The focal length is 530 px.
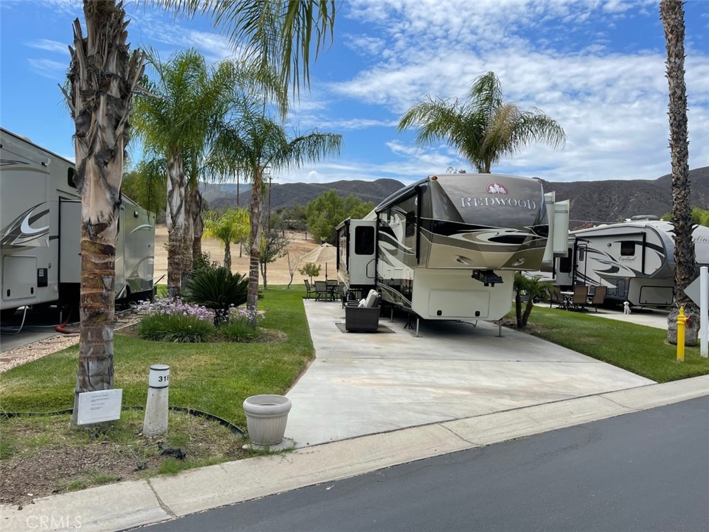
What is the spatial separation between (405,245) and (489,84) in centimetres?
711

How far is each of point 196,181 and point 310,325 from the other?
630 cm

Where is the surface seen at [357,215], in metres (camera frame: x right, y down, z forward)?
(0.31, -4.92, 51.81)

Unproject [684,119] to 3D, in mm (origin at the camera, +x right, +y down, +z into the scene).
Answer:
(6935, -3078, 11109)

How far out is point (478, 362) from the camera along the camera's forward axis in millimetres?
9469

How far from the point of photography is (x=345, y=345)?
10.7 m

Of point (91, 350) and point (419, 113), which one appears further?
point (419, 113)

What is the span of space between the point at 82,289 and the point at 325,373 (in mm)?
4154

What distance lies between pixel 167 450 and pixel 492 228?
7.04 meters

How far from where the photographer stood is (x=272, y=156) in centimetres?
1109

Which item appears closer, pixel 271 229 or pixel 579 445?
pixel 579 445

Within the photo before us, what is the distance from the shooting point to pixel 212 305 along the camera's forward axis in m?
11.2

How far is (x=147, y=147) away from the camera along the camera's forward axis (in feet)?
49.6

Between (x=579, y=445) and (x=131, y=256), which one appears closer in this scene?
(x=579, y=445)

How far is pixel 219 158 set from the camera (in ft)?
36.4

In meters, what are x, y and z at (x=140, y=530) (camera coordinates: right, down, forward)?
(-1.37, 1.69, 3.38)

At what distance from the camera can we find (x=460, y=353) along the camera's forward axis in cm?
1030

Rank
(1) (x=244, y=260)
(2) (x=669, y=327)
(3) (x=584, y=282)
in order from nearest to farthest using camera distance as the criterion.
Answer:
(2) (x=669, y=327) → (3) (x=584, y=282) → (1) (x=244, y=260)

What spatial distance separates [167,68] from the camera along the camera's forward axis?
40.9 feet

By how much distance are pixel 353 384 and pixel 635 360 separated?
570 cm

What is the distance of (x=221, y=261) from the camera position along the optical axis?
49.0m

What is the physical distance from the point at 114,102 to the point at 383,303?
12.0m

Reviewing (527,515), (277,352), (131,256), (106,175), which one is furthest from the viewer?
(131,256)
